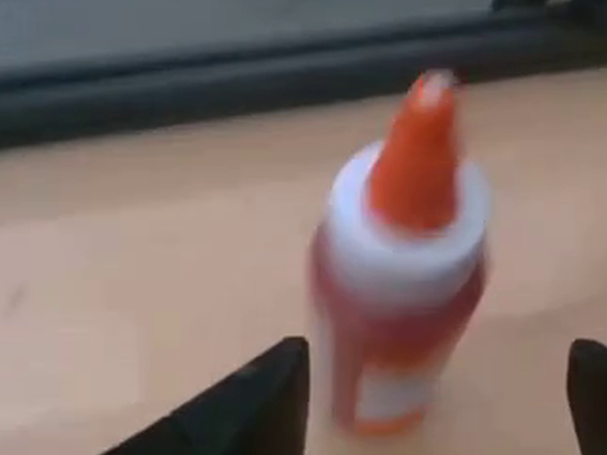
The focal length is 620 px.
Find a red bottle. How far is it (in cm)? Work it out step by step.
Location: (403, 268)
Endpoints: (311, 247), (486, 257)
Span in the image = √((486 − 311)² + (257 − 247)²) = 175 px
True span ≈ 3.1 cm
Distance from the camera = focal length × true span / span in the image = 620 × 3.1 / 175 = 11.0 cm
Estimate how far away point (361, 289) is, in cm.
10.6
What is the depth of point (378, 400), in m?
0.145
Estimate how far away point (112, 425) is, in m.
0.172
